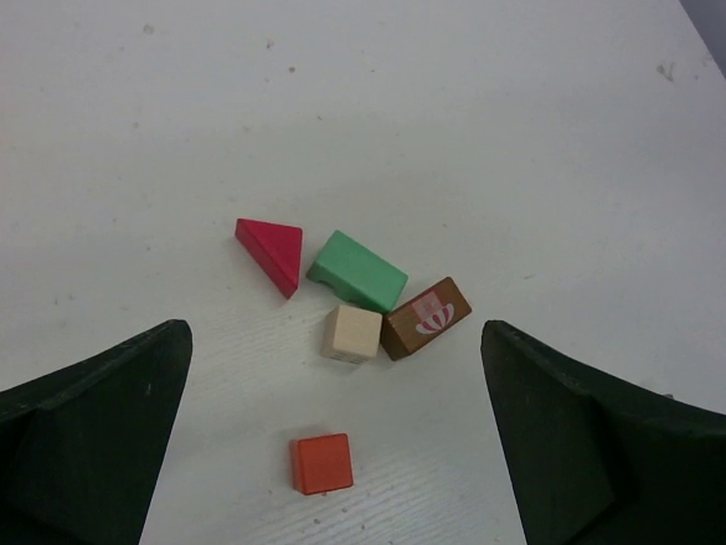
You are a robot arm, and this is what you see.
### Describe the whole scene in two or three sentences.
Several small coloured blocks lie on a pale, slightly marked surface, seen from above. Most are grouped near the middle, while one block sits apart from them, nearer the bottom. Two dark gripper fingers reach in from the lower left and lower right.

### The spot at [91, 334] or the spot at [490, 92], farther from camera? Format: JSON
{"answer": "spot at [490, 92]"}

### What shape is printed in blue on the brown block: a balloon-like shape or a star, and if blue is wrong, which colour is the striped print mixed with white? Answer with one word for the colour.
Red

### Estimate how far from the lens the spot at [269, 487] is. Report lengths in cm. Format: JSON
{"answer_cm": 29.2}

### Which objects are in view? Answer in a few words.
Five toy blocks and two dark gripper fingers

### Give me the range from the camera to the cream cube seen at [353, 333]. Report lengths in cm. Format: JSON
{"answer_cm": 30.5}

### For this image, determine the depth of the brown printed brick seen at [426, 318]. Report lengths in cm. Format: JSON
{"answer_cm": 32.6}

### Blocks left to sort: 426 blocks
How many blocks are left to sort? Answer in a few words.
426 blocks

